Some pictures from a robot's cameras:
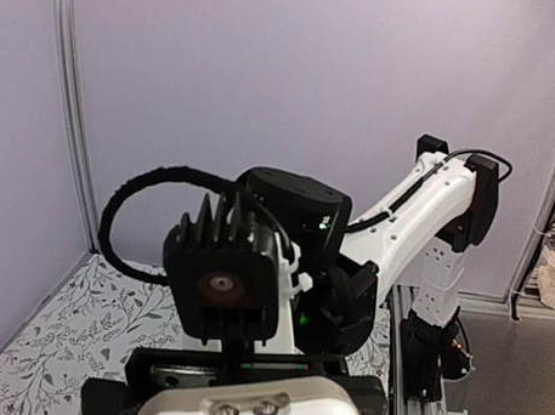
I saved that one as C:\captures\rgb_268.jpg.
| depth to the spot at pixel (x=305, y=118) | 30.1 inches |
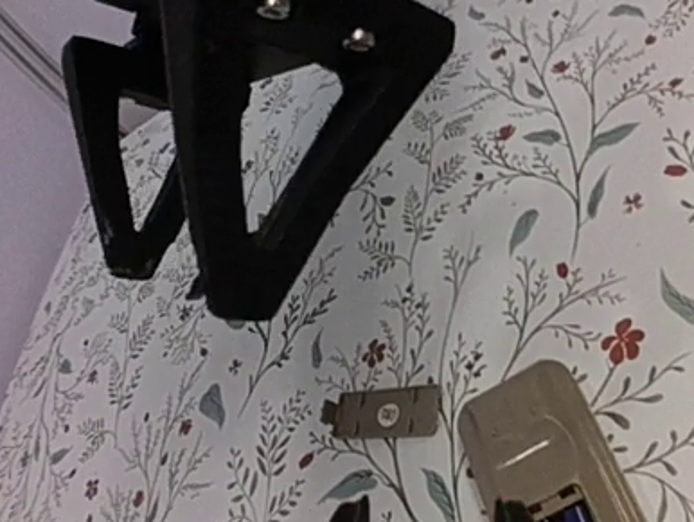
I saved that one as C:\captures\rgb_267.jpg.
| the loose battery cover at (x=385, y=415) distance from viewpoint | 10.7 inches |
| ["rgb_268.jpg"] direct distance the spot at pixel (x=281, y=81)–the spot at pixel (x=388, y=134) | 8.6 inches |
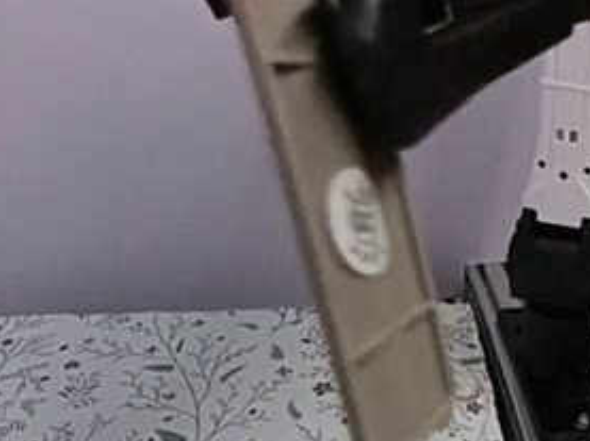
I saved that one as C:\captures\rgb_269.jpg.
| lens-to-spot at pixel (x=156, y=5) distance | 27.5 inches |
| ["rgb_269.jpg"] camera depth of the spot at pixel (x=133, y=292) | 32.1 inches |
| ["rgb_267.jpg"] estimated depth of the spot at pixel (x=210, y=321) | 15.9 inches |
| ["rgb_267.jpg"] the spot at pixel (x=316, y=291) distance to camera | 13.9 inches |
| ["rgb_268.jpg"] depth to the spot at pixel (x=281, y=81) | 29.1 inches |
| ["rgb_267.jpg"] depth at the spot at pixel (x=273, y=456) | 11.9 inches |
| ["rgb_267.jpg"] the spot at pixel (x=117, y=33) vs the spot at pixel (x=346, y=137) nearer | the spot at pixel (x=346, y=137) |
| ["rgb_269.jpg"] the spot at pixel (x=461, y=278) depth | 31.6 inches |
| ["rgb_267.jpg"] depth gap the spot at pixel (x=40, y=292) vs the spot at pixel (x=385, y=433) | 15.6 inches |
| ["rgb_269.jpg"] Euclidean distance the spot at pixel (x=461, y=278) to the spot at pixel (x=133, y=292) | 14.7 inches |
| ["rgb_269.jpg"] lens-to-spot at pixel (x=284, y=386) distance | 24.1 inches |
